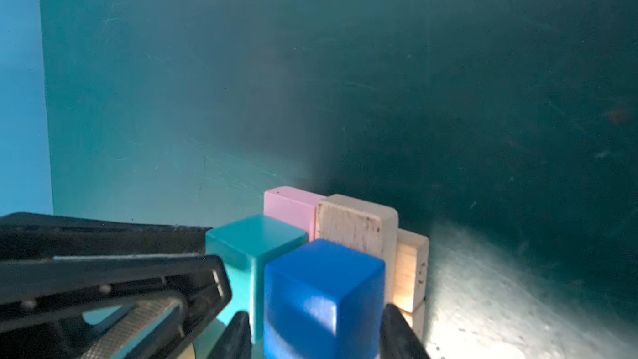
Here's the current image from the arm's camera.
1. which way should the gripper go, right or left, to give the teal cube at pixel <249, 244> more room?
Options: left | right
right
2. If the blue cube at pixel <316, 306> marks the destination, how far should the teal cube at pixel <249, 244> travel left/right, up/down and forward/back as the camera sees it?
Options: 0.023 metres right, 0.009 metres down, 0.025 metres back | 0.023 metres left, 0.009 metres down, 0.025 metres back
0.023 metres right, 0.009 metres down, 0.025 metres back
